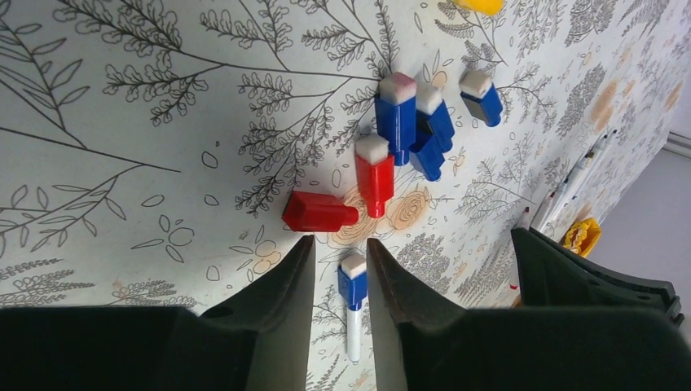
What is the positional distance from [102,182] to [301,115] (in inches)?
2.50

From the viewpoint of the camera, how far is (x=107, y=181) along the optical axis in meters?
0.095

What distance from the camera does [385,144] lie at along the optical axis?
5.58 inches

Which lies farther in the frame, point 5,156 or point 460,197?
point 460,197

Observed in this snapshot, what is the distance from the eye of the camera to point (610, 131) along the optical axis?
15.33 inches

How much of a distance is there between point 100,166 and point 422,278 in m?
0.228

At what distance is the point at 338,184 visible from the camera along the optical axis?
0.505ft

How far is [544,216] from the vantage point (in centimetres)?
36.6

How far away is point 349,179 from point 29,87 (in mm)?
108

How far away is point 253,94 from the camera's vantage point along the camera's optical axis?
4.25 inches

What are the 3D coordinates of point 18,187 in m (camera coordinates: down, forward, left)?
(-0.003, 0.084, 0.079)

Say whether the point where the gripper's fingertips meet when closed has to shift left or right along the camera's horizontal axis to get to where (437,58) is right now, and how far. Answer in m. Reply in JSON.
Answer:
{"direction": "right", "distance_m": 0.041}

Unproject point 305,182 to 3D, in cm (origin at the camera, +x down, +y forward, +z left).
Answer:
(-0.7, 14.1, 1.7)

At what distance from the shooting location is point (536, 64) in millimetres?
208

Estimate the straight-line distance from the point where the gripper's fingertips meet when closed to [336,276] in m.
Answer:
0.049

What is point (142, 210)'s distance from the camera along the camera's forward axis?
10.5 cm

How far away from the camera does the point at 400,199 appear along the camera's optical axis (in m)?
0.191

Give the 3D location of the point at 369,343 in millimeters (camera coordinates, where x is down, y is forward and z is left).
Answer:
(112, 271, -17)

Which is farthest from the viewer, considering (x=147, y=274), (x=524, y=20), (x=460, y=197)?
(x=460, y=197)

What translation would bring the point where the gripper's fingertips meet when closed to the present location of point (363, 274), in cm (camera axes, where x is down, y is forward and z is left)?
(2.1, 3.7, -1.0)

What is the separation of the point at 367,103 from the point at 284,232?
6.3 cm

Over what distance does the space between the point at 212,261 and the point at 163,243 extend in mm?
22

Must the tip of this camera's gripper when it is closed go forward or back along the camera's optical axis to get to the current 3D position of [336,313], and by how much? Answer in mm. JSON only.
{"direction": "forward", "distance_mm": 64}

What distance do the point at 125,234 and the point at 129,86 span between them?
0.045m

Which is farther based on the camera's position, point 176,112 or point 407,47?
point 407,47

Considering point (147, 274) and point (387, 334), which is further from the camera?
point (147, 274)

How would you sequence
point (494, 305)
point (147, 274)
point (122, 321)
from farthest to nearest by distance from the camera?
point (494, 305)
point (147, 274)
point (122, 321)
